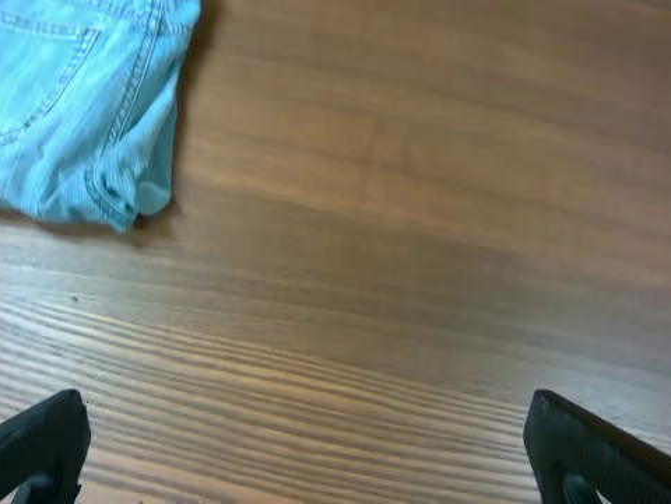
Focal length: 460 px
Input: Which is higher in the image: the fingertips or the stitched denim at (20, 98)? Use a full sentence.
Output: The stitched denim at (20, 98) is higher in the image.
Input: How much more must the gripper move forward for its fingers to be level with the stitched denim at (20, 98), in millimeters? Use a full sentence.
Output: Depth-wise, along the approach, the stitched denim at (20, 98) lies in front of the fingers by 275mm.
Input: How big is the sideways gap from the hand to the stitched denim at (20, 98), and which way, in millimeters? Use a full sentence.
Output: The TCP must translate sideways to align with the stitched denim at (20, 98), by 213mm left.
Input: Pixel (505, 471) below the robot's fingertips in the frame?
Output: Yes.
